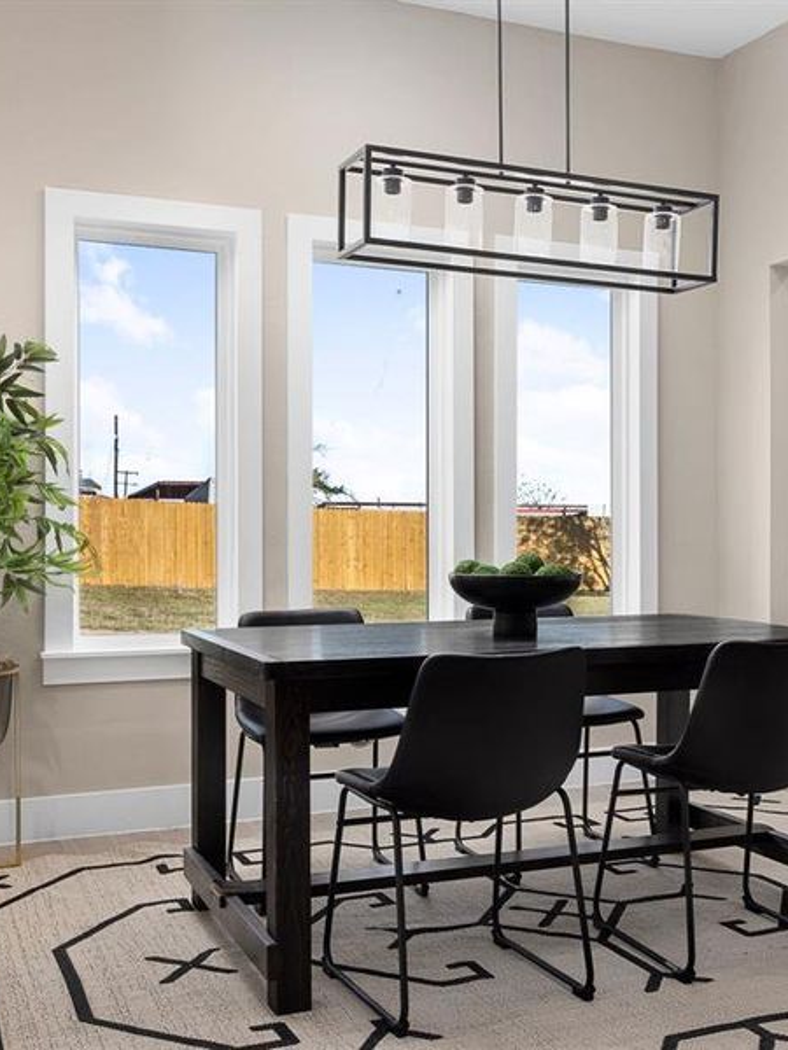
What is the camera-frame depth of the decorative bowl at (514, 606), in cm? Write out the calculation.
Opposite edges: (449, 583), (579, 584)
Physical size across the view ~ 35.4 cm
Size in the image = sqrt((579 - 449)**2 + (584 - 583)**2) = 130 px
Focal length ~ 1290 px
Depth = focal length * physical size / size in the image = 1290 * 35.4 / 130 = 351.3 cm
